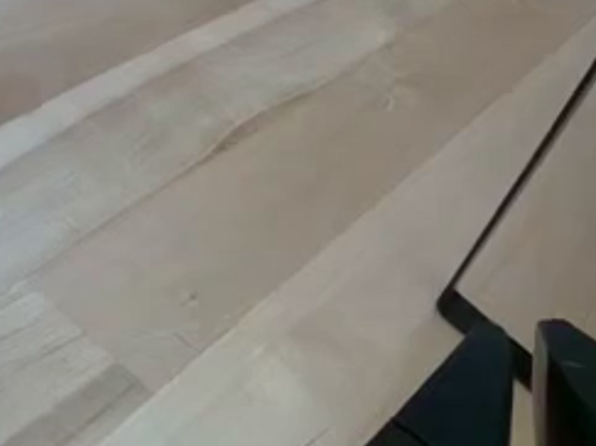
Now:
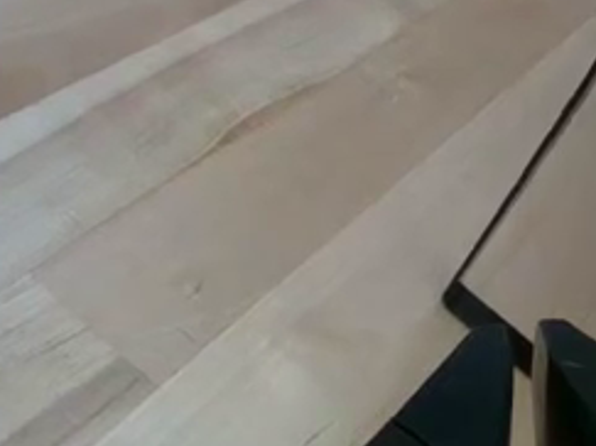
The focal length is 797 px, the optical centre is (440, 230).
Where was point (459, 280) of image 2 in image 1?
[454, 287]
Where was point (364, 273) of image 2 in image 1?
[359, 279]
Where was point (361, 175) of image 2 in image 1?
[357, 181]
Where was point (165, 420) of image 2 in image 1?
[160, 426]
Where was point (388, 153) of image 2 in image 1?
[384, 159]
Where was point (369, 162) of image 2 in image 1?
[364, 169]
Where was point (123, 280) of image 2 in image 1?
[119, 287]
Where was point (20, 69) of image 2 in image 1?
[16, 76]
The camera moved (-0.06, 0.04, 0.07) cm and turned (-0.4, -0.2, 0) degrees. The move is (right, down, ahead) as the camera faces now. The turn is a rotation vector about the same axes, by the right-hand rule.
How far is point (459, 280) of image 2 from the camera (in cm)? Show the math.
Same point in image 1: (454, 287)
Lens distortion: small
Without the rotation = (454, 287) rotated by (0.4, 0.2, 0) degrees = (457, 281)
Parallax in x = 457 - 459 = -2 px, too small to triangulate
Estimated depth ~ 26.1 cm
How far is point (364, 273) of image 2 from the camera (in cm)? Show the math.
Same point in image 1: (359, 279)
Lens distortion: small
Without the rotation = (359, 279) rotated by (0.4, 0.2, 0) degrees = (362, 273)
Parallax in x = 362 - 364 = -2 px, too small to triangulate
Estimated depth ~ 24.9 cm
